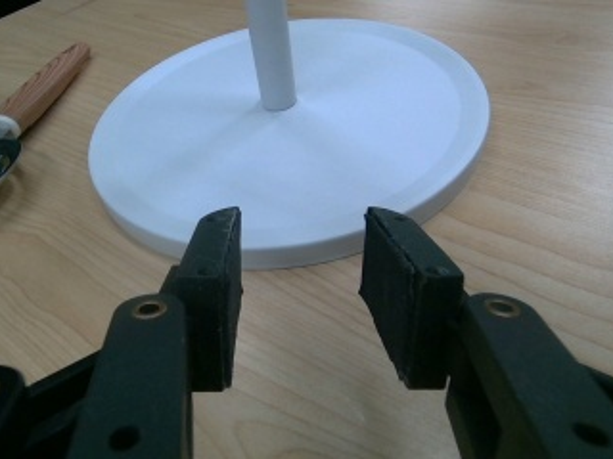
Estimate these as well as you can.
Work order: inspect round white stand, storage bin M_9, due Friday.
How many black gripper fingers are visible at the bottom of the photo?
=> Two
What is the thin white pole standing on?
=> The pole is standing on a round white base.
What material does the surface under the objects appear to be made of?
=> Wood
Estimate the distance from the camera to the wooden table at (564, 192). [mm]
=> 176
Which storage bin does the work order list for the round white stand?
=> Bin M_9
